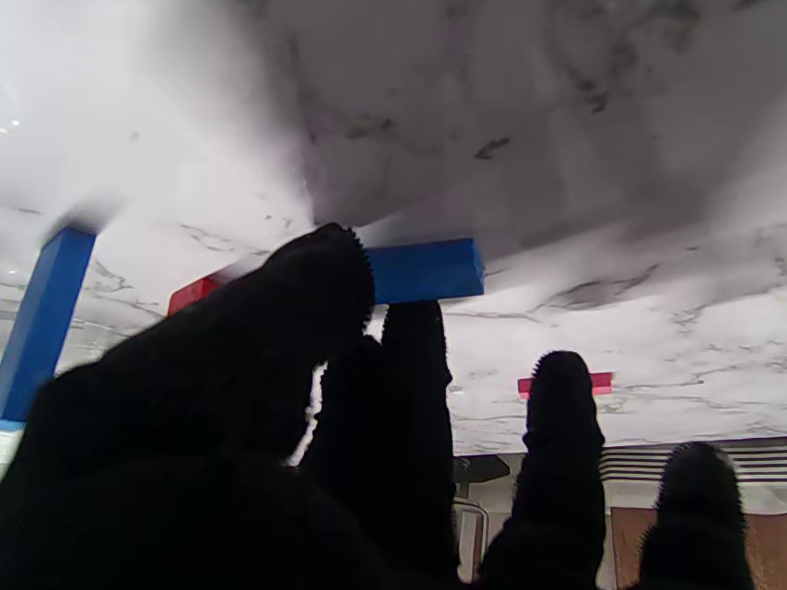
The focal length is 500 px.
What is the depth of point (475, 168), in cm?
9.3
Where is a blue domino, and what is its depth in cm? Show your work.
Location: (56, 279)
Edges: (6, 430), (74, 229)
Size in pixels = sqrt((74 - 6)^2 + (430 - 229)^2) = 212 px
Real size: about 4.4 cm
Distance from the camera = focal length * real size / size in pixels = 500 * 4.4 / 212 = 10.4 cm
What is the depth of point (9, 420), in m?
0.097
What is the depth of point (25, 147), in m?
0.088
